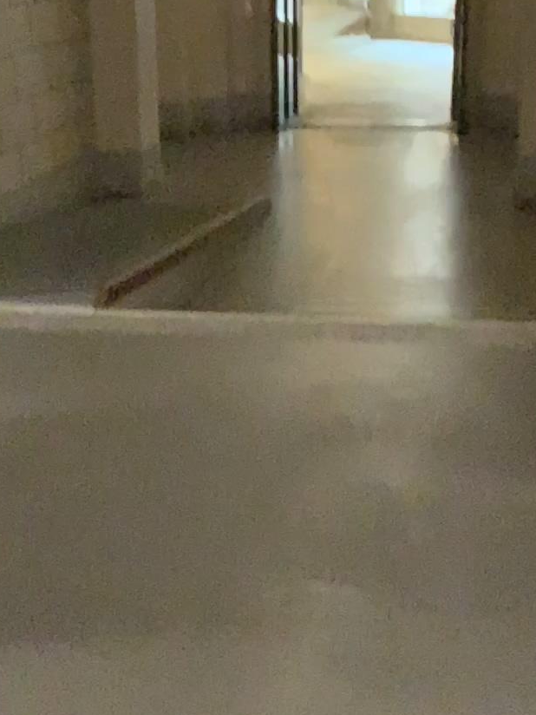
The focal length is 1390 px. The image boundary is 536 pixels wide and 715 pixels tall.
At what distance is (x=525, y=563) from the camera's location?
3367mm

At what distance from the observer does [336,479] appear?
3.90 meters

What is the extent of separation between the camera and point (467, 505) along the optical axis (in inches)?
146

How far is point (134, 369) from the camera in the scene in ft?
15.8

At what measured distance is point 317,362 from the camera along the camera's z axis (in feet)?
15.9

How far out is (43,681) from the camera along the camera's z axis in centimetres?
285

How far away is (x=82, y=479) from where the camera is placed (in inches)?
154

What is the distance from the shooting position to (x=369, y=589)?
3244mm
